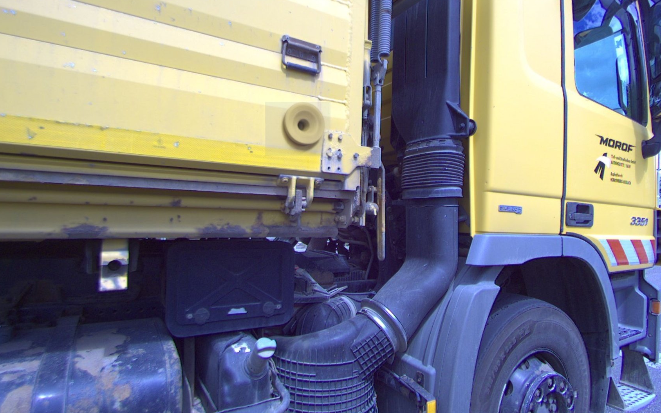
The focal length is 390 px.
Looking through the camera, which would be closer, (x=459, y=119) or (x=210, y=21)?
(x=210, y=21)

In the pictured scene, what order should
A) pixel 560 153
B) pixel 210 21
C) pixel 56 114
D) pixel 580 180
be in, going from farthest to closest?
pixel 580 180
pixel 560 153
pixel 56 114
pixel 210 21

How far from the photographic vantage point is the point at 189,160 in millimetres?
1329

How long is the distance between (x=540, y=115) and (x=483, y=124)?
268 millimetres

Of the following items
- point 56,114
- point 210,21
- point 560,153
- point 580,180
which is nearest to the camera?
point 210,21

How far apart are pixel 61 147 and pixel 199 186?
433 millimetres

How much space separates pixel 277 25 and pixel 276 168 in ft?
1.70

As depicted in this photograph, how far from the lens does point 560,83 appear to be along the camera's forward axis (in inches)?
70.6

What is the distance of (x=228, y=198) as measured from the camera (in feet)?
3.63

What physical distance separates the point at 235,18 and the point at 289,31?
156 mm

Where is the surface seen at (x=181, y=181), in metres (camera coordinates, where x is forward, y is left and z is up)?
(1.19, 0.46, 0.07)

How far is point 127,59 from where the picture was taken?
1.22m

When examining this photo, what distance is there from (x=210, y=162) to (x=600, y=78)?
1909 mm

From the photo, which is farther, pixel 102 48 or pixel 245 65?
pixel 102 48

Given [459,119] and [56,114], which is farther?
[459,119]

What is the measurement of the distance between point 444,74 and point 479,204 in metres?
0.56

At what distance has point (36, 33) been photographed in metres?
1.09

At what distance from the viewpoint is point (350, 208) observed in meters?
2.68

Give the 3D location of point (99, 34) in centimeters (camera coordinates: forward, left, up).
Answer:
(118, 70, 50)

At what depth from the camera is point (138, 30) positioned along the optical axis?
47.8 inches

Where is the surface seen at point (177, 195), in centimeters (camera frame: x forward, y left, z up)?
(102, 40, 3)

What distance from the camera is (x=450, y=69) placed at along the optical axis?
61.4 inches

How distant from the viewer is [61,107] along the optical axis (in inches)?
43.9
